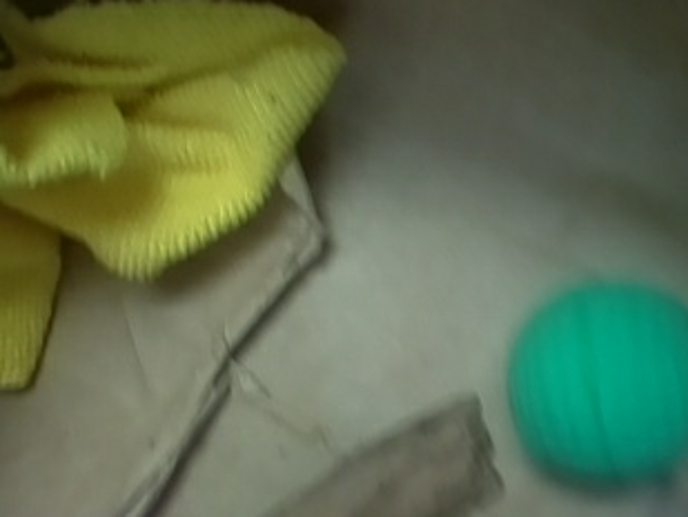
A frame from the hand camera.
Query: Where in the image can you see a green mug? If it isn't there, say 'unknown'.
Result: unknown
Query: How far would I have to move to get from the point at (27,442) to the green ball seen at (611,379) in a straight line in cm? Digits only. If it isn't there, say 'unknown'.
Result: 13.8
